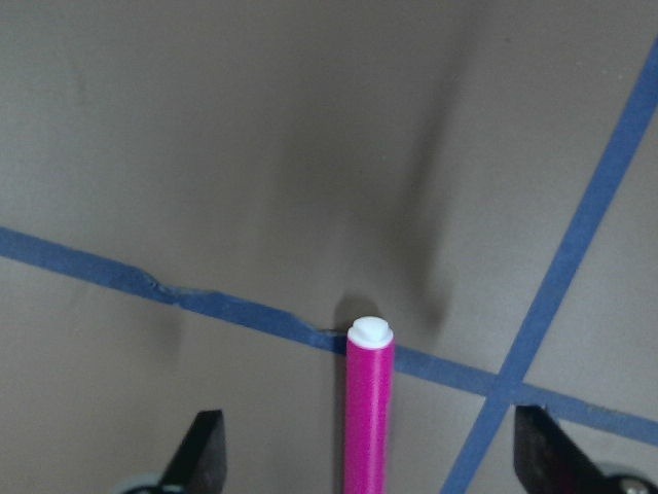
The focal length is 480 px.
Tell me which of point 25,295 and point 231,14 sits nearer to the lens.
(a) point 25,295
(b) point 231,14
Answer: (b)
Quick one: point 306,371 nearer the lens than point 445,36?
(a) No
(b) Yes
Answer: (a)
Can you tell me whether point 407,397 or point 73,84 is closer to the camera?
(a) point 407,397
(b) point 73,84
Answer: (b)
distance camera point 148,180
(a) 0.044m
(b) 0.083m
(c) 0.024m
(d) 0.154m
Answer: (d)
